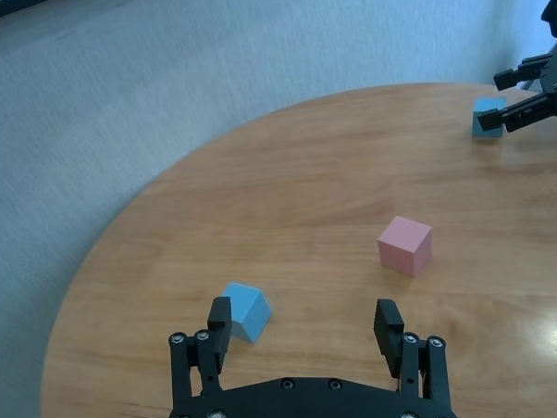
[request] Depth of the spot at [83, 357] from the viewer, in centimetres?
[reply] about 31.2 centimetres
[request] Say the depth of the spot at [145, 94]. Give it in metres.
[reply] about 0.494 metres
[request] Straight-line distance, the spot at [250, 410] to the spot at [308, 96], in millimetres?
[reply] about 682 millimetres
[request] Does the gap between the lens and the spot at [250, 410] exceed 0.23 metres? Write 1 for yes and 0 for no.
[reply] 0
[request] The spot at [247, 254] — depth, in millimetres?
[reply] about 355 millimetres
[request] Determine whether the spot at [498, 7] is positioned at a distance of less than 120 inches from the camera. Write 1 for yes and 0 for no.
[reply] 1
